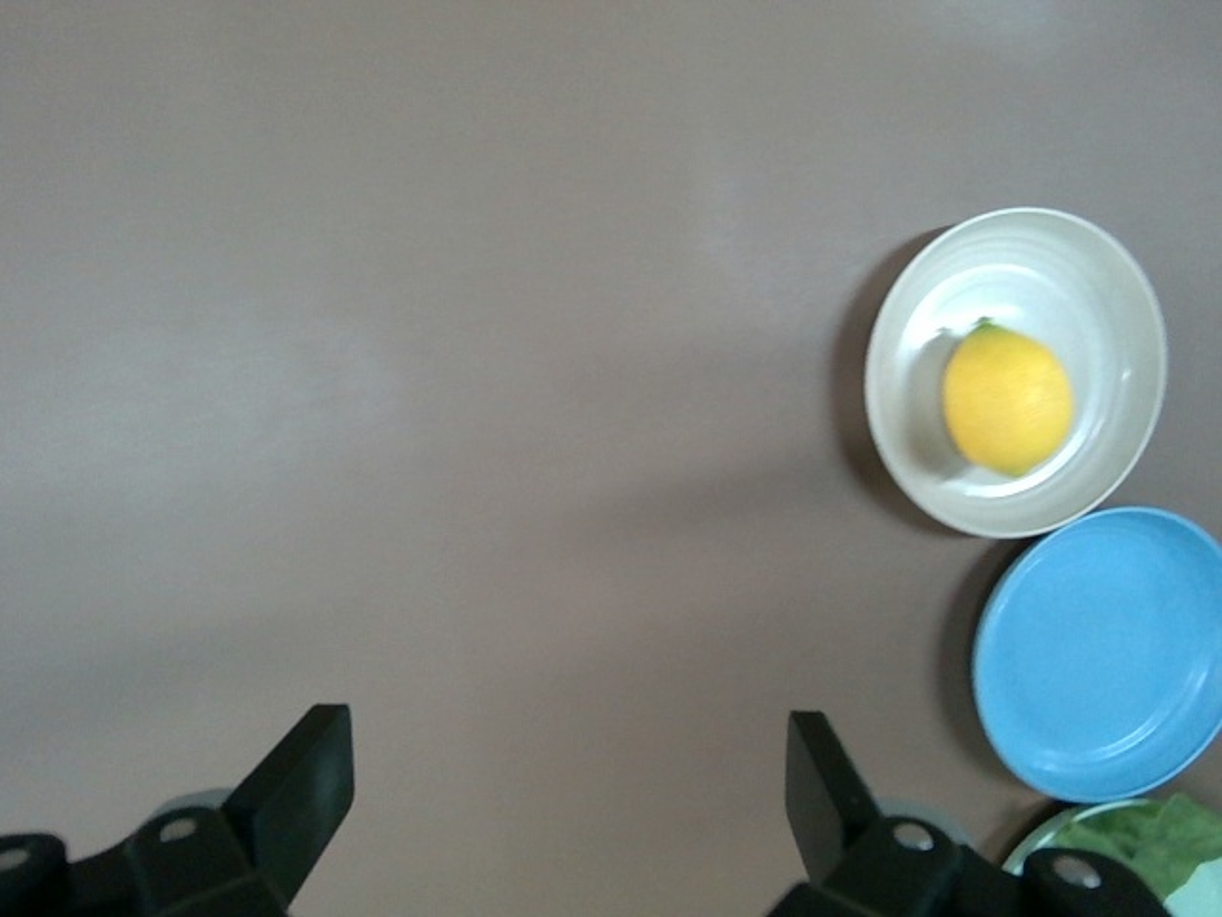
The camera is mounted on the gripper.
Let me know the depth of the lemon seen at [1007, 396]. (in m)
about 0.409 m

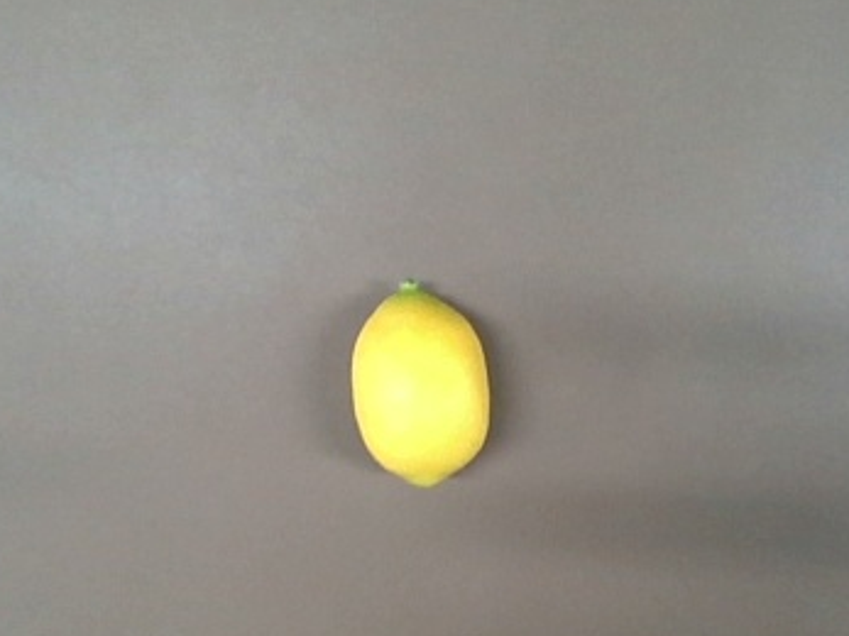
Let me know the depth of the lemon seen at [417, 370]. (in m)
about 0.413 m

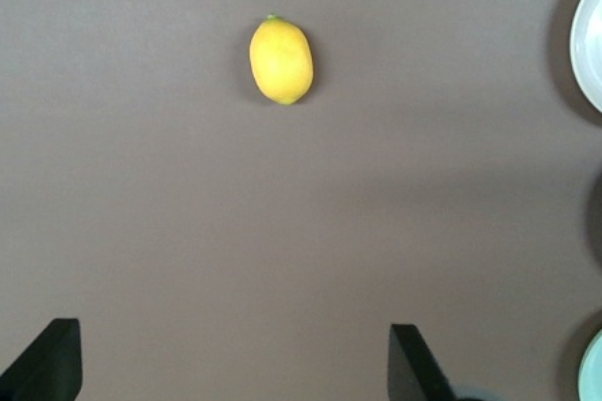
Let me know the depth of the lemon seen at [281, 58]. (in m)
about 0.519 m

